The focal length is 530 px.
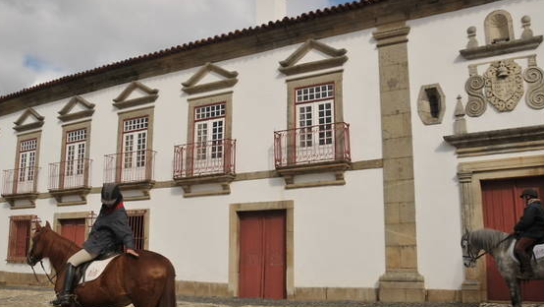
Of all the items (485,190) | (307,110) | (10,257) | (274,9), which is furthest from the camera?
(10,257)

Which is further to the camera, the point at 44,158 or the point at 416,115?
the point at 44,158

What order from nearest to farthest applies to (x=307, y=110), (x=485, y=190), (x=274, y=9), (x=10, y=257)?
1. (x=485, y=190)
2. (x=307, y=110)
3. (x=274, y=9)
4. (x=10, y=257)

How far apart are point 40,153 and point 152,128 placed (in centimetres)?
455

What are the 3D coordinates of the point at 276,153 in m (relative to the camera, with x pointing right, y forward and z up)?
(0.09, 10.86, 0.01)

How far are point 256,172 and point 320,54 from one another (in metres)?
2.79

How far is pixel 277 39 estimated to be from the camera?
1139 centimetres

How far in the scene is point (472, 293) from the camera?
28.3 ft

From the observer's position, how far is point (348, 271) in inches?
385

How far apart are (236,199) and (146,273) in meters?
6.58

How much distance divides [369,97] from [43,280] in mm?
10211

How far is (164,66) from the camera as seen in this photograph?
1300 centimetres

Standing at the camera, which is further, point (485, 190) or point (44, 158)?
point (44, 158)

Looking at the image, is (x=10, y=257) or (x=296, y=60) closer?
(x=296, y=60)

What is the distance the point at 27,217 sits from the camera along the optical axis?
1505 cm

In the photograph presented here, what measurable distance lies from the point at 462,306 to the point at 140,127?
8512mm

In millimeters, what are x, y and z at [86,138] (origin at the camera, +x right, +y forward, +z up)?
(-5033, 14227, 415)

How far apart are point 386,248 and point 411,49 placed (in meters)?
3.70

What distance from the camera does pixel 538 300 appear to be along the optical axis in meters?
8.39

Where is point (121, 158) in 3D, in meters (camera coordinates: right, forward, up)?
(-3.82, 13.27, -0.14)

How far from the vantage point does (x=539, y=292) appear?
841 cm

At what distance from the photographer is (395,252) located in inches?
369

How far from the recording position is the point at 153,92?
1304cm
